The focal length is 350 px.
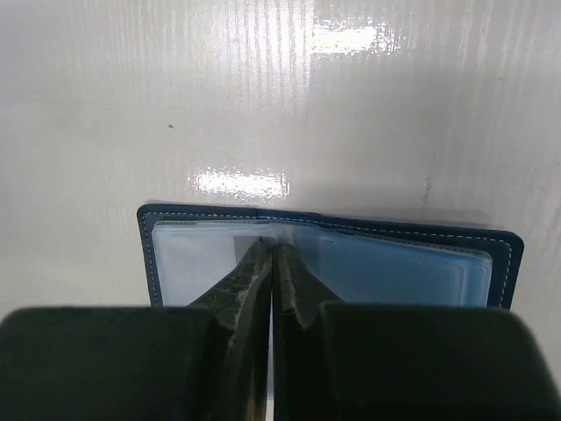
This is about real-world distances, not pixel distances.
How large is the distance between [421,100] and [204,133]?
0.09m

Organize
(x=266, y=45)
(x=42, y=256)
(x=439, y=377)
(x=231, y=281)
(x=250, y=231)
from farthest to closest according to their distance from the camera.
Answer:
(x=42, y=256), (x=250, y=231), (x=266, y=45), (x=231, y=281), (x=439, y=377)

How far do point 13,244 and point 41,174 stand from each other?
5.1cm

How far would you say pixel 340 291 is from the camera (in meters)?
0.14

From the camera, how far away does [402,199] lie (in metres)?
0.14

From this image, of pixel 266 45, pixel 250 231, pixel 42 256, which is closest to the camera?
pixel 266 45

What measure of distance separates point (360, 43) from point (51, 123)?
0.465 feet

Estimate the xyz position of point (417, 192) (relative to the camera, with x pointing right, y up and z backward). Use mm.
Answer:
(54, 6, -133)

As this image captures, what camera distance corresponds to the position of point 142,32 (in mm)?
137

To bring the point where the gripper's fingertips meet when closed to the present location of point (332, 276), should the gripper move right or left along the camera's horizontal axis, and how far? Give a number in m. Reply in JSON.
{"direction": "right", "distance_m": 0.025}

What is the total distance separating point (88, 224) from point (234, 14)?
4.79 inches

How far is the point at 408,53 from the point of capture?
119 millimetres

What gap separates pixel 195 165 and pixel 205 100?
2.8 centimetres

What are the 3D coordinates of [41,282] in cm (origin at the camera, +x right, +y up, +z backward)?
(-13.4, -4.3, -19.3)

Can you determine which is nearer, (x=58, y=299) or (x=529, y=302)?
(x=529, y=302)

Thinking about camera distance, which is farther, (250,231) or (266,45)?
(250,231)

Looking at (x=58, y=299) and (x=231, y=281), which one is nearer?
(x=231, y=281)

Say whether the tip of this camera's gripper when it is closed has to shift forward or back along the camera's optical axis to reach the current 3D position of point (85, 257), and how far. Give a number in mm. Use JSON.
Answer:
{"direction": "forward", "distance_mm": 31}

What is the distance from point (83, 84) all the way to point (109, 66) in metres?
0.02

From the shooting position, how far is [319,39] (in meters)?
0.12

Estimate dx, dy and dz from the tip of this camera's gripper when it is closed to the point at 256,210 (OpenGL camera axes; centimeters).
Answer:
(-0.7, 1.7, 0.0)

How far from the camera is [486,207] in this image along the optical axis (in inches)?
5.08

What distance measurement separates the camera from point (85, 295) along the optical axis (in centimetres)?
18.9

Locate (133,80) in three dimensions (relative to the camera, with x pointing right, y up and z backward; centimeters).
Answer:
(-6.1, 5.4, -14.4)

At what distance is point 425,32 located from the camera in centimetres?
11.6

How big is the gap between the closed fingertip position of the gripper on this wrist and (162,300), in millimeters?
68

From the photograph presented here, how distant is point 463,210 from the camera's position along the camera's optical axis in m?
0.13
